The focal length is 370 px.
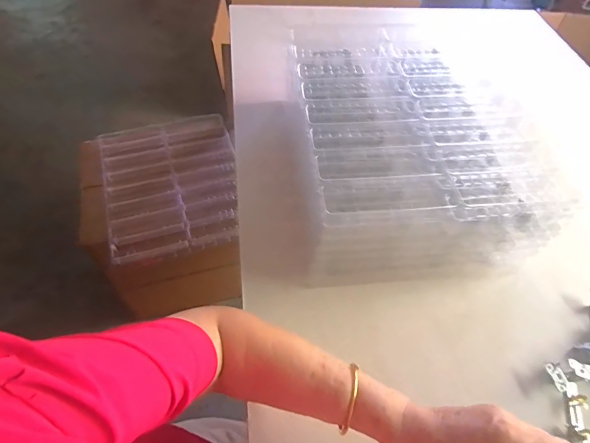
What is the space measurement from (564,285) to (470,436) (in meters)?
0.41

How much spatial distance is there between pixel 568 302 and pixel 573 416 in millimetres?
170

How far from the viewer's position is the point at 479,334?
0.53 m

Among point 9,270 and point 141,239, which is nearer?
point 141,239

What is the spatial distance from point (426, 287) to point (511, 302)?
12.5 cm

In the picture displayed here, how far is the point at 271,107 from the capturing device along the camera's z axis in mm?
802

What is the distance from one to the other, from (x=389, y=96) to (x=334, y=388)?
44.9 centimetres

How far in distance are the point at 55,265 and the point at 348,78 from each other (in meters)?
1.26

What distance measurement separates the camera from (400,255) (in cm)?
52.1

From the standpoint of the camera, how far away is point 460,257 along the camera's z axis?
1.793ft

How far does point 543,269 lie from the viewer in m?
0.59

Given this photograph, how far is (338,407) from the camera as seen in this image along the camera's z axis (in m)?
0.35

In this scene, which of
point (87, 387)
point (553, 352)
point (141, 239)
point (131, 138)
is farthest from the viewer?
point (131, 138)

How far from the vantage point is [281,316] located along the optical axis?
51.3 centimetres

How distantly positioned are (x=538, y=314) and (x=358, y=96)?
1.398 feet

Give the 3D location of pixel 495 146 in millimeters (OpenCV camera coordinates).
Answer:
(298, -112, 555)

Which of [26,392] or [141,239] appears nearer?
[26,392]

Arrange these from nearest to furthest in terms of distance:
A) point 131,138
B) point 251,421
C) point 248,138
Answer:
point 251,421
point 248,138
point 131,138

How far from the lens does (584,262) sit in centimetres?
60.1

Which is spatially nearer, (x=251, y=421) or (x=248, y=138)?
(x=251, y=421)

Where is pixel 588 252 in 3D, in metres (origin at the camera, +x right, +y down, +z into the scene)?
(0.480, 0.050, 0.610)

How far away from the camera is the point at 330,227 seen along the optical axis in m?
0.45

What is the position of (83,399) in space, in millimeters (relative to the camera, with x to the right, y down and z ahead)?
(-133, 111, 234)
